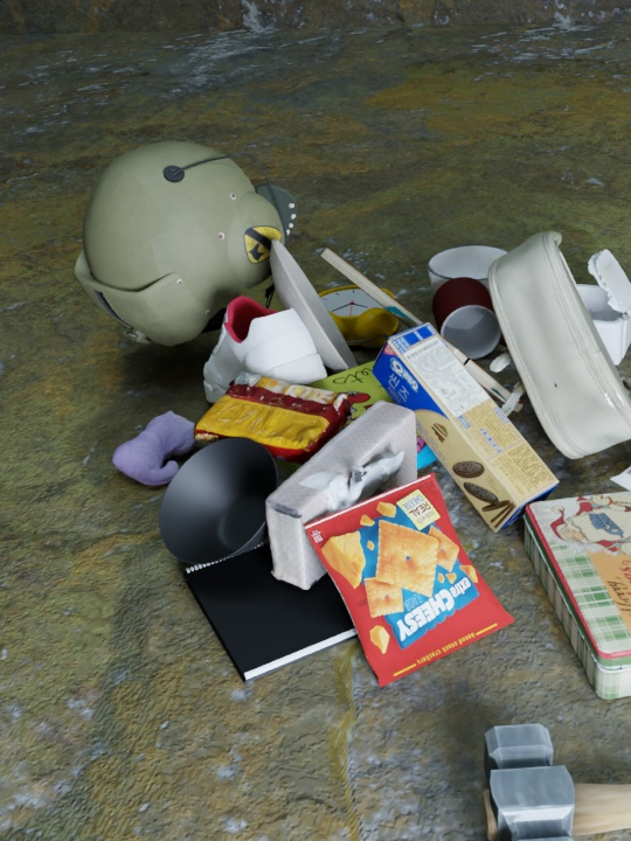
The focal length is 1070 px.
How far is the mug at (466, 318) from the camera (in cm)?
130.0
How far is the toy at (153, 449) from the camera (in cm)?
113.5
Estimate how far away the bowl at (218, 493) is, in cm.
96.8
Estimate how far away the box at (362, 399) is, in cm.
109.8
